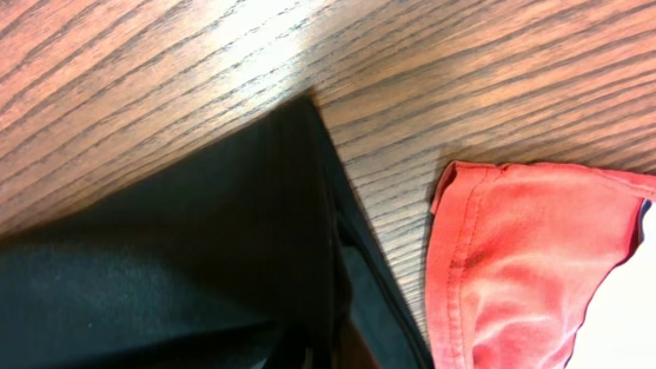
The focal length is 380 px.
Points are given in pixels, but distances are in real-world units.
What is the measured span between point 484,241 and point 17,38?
0.23 meters

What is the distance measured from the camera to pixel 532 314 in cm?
19.4

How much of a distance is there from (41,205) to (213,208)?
92mm

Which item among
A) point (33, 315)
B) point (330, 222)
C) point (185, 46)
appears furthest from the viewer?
point (33, 315)

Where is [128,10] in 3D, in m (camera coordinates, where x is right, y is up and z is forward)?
(-0.081, 0.071, 0.154)

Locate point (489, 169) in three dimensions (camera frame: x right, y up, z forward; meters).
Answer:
(0.071, 0.007, 0.169)

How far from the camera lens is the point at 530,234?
181 millimetres

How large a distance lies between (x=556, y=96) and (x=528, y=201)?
0.05m

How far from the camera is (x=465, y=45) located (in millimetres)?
155

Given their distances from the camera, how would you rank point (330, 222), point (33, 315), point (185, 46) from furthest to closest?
point (33, 315) → point (330, 222) → point (185, 46)

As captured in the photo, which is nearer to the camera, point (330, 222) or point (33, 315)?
point (330, 222)

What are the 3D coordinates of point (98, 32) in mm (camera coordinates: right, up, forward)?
(-97, 64, 158)

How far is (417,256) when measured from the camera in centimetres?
19.6

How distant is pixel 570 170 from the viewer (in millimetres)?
167

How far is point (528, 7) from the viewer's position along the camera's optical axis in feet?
0.49

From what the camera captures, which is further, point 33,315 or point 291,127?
point 33,315

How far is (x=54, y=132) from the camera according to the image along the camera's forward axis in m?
0.18

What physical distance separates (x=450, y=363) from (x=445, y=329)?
0.02 meters

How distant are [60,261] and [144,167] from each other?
0.238 ft

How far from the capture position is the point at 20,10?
0.16m

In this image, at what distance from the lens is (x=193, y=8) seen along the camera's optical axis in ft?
0.50

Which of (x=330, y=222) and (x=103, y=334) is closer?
(x=330, y=222)

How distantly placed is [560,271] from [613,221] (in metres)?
0.03
